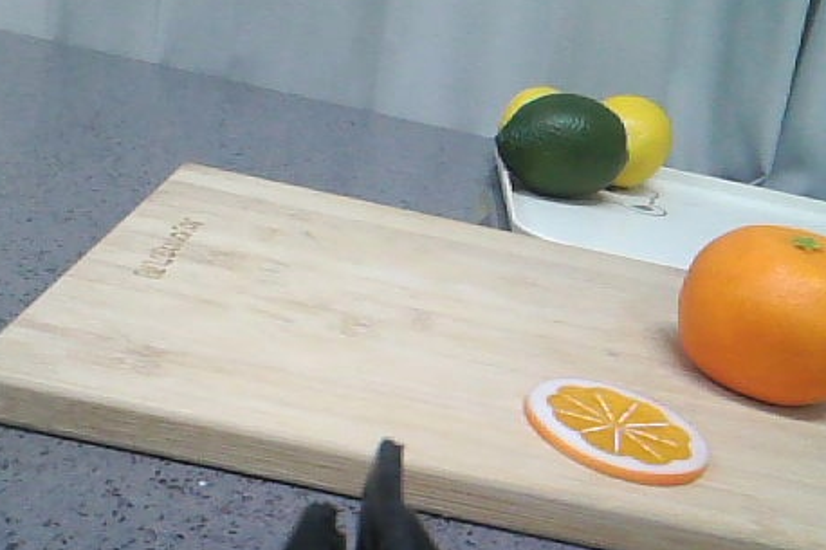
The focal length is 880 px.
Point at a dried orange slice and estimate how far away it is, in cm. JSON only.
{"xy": [605, 426], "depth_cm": 28.3}
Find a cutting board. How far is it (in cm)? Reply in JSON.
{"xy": [255, 327], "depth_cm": 30.6}
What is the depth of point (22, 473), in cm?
23.8
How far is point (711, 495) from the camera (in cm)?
26.7
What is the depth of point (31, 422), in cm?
25.3
